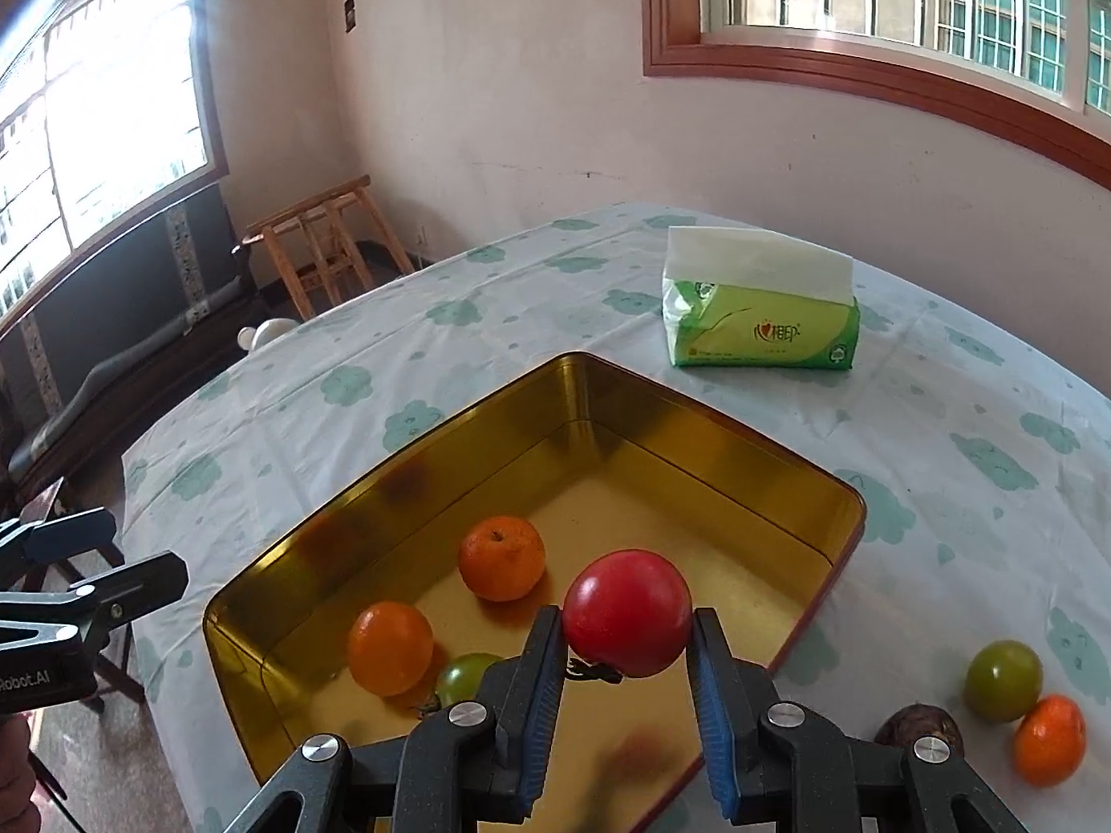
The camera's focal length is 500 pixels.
Query: Ignore everything else; how wide is the red tomato located at <628, 611>?
Result: about 3.0 cm
Query: Along the viewing direction, how far away is the red tomato located at <628, 611>?
Result: about 10.4 cm
Query: If you stretched a string from the green tissue pack located at <763, 314> straight to the dark brown fruit located at <918, 728>, how long would it be?
Result: about 25.6 cm
Query: Compare the depth of the green tomato located at <464, 676> and the gold tin tray; which is closer to the camera?
Result: the green tomato
